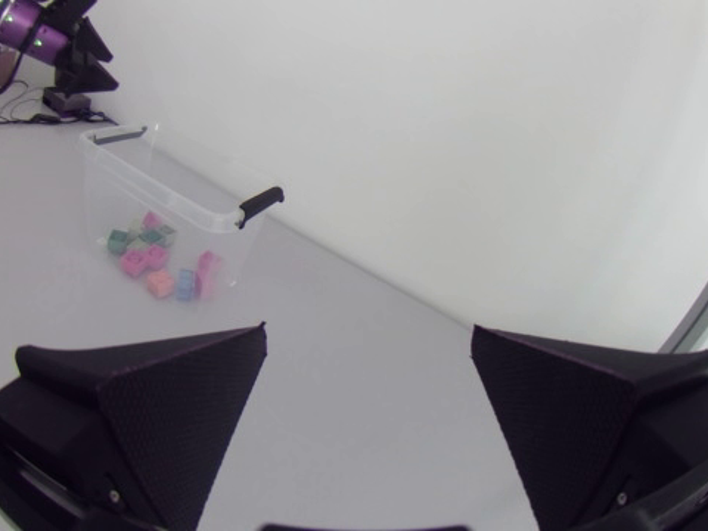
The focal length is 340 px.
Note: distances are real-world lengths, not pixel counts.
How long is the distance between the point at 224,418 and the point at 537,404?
76 millimetres

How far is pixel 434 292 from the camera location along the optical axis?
0.74 metres

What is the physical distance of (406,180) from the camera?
0.66m

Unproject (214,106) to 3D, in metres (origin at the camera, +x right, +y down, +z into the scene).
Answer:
(-0.345, -0.380, 0.702)

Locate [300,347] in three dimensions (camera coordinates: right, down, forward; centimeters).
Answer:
(-7.8, 11.8, 46.9)

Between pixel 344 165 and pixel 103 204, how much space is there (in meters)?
0.47

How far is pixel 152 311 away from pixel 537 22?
0.83 meters

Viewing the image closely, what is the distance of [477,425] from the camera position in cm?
46.8

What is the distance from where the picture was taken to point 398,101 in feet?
1.96

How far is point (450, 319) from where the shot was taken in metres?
0.72

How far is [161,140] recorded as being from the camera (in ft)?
1.53

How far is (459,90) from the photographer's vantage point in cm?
55.9

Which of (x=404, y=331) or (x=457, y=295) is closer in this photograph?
(x=404, y=331)

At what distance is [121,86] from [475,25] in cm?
100.3

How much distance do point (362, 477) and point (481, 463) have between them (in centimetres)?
19.4

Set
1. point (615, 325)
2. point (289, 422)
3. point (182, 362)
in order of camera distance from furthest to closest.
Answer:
point (615, 325), point (289, 422), point (182, 362)

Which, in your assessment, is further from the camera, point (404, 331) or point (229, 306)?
point (404, 331)

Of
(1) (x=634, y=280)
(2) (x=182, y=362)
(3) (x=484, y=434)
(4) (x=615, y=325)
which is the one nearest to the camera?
(2) (x=182, y=362)

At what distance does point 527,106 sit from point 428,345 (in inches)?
19.73

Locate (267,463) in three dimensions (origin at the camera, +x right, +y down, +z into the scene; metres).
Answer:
(-0.093, 0.209, 0.300)

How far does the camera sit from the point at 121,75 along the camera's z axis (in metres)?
0.73

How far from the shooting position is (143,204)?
13.01 inches

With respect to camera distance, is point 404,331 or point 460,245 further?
point 460,245
